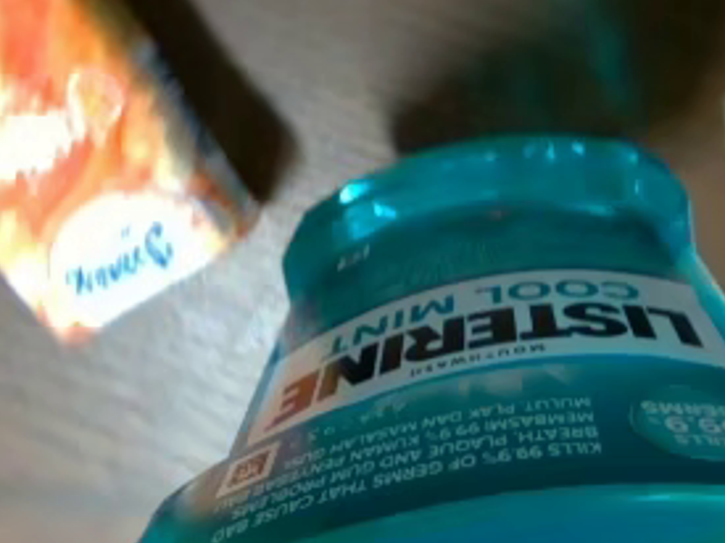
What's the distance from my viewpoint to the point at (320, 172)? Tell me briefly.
Measured from the camera, the point at (320, 172) is 21.5 cm away.

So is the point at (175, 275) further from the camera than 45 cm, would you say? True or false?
false

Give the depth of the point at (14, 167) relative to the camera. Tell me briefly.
The point at (14, 167) sits 19.5 cm from the camera.

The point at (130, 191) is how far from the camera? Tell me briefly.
The depth of the point at (130, 191) is 19.1 cm.

